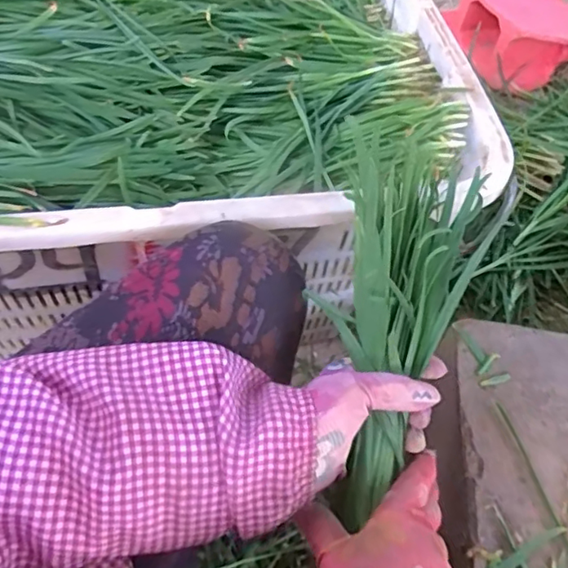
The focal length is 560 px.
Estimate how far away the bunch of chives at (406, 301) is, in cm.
40.4
